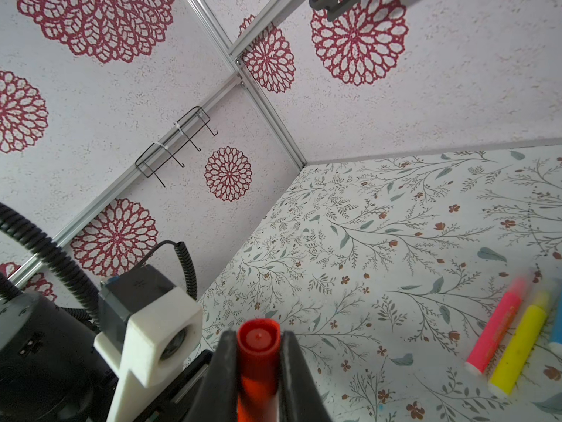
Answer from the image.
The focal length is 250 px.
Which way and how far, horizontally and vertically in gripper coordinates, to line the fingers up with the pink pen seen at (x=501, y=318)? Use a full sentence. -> To line the gripper up with the pink pen seen at (x=501, y=318) in its own frame, it should move 273 millimeters right and 144 millimeters down.
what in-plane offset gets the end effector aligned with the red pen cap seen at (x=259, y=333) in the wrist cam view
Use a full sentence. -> The horizontal and vertical correction to target the red pen cap seen at (x=259, y=333) is 1 millimeter to the right and 13 millimeters up.
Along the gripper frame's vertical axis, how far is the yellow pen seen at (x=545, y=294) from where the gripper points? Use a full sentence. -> The TCP, moving up or down in the tool frame to center on the yellow pen seen at (x=545, y=294), needs to go 115 millimeters down.
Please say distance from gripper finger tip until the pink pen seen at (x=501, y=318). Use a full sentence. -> Right now, the pink pen seen at (x=501, y=318) is 334 millimeters from the gripper tips.
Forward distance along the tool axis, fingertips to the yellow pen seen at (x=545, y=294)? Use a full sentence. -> Moving straight along its axis, the tool tip reaches the level of the yellow pen seen at (x=545, y=294) after 133 millimeters.
